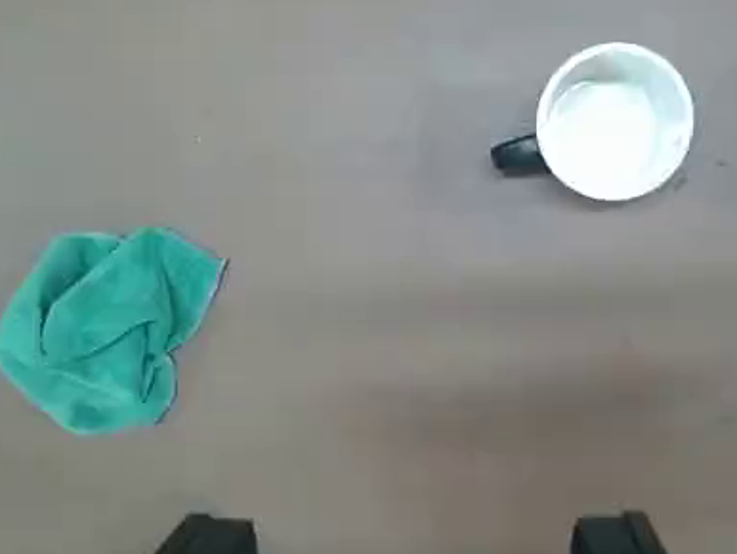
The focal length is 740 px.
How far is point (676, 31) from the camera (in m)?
0.522
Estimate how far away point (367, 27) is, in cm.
53.2
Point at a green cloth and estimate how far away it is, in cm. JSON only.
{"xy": [84, 337], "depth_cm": 51.9}
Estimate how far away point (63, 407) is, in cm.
54.8
